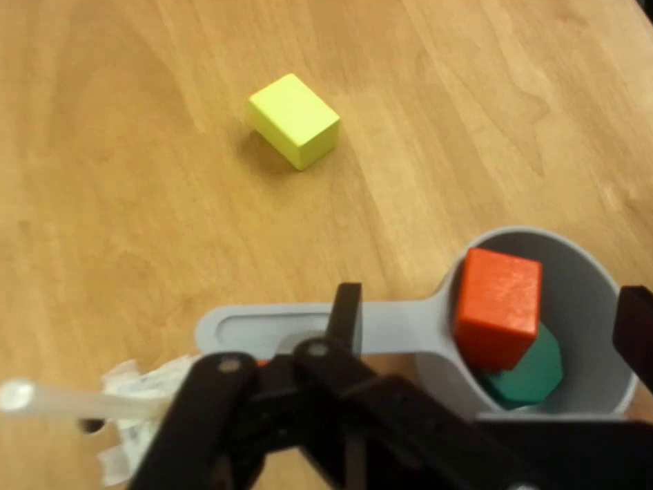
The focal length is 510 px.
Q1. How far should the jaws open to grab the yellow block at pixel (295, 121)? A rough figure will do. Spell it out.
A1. forty-four millimetres

